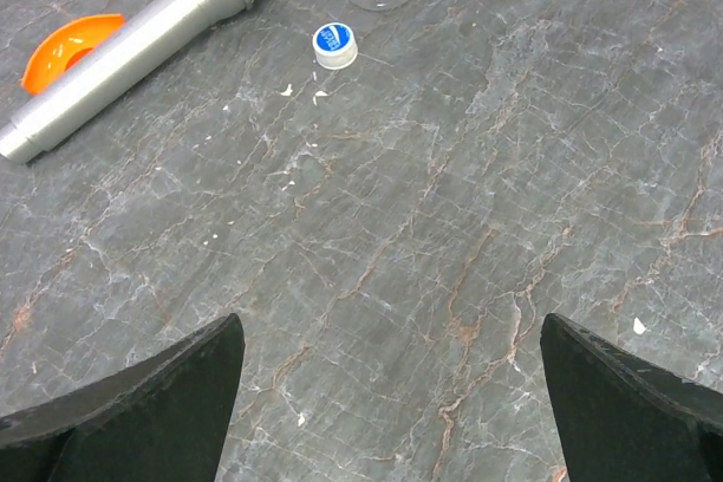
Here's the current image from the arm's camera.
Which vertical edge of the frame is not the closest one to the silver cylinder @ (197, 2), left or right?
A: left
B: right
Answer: B: right
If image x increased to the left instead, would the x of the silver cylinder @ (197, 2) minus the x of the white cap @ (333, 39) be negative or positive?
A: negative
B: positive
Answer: B: positive
